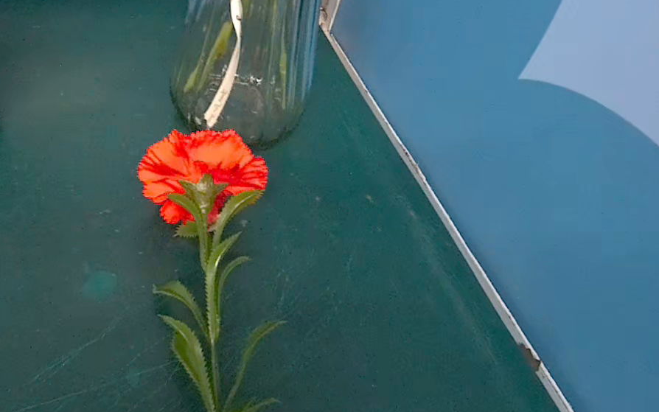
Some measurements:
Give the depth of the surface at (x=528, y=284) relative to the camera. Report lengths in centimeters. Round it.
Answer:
Around 37 centimeters.
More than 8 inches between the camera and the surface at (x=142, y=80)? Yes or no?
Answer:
Yes
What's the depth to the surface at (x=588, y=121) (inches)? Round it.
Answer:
Looks like 13 inches.
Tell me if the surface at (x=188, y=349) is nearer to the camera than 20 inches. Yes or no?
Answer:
Yes
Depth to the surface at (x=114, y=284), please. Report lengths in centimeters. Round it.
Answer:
27 centimeters from the camera.
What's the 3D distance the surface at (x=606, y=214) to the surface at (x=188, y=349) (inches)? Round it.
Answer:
Around 10 inches, point to point.
